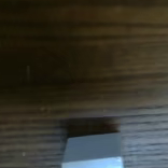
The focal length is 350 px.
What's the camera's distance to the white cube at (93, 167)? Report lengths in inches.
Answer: 5.7 inches.
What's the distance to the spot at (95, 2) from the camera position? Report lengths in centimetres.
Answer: Around 15.6 centimetres.
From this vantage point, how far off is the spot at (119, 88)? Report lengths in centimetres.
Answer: Depth: 16.5 centimetres.
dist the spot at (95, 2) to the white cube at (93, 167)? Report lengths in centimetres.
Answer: It's about 7.2 centimetres.
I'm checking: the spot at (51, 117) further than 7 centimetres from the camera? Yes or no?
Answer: yes
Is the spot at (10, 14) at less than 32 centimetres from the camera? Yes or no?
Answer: yes
